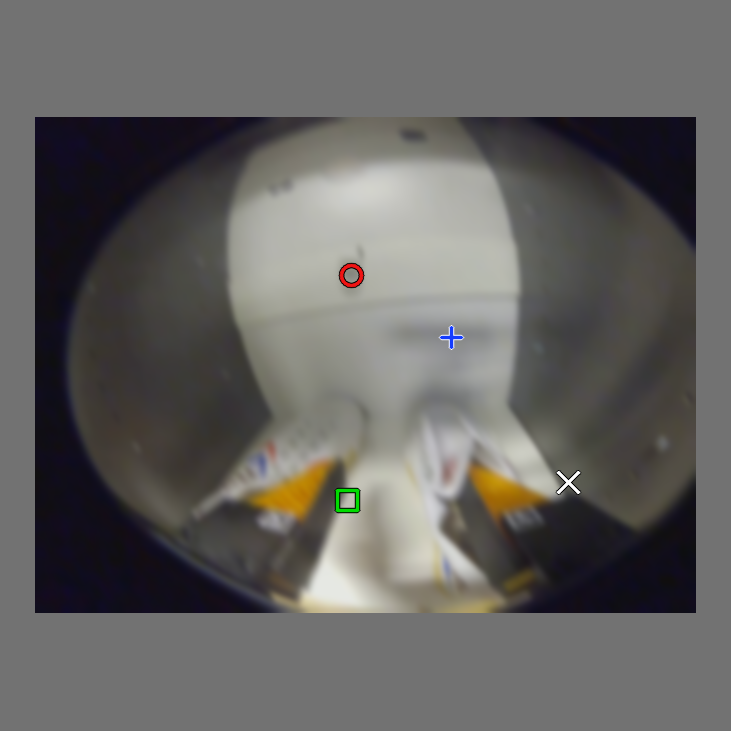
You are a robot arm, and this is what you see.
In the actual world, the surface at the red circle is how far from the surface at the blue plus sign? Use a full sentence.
The surface at the blue plus sign lies at a distance from the surface at the red circle of about 14 centimeters.
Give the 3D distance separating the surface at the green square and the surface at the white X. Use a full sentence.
Taking depth into account, the surface at the green square and the surface at the white X are 19 centimeters apart.
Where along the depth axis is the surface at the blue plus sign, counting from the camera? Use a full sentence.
From where the picture was taken, the surface at the blue plus sign is about 24 centimeters away.
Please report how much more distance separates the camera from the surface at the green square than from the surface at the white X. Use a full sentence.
The depth gap between the surface at the white X and the farther surface at the green square is 7 centimeters.
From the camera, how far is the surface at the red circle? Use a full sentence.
The distance from the camera to the surface at the red circle is 23 centimeters.
